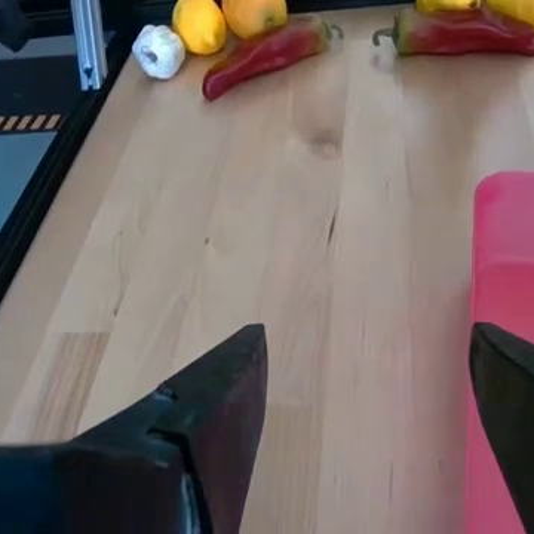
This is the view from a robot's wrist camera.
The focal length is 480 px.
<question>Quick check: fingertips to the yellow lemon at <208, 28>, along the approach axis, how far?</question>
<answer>About 40.5 centimeters.</answer>
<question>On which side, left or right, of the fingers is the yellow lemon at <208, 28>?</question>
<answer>Left.</answer>
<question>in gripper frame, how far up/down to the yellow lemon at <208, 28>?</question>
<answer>Up: 10.4 centimeters.</answer>
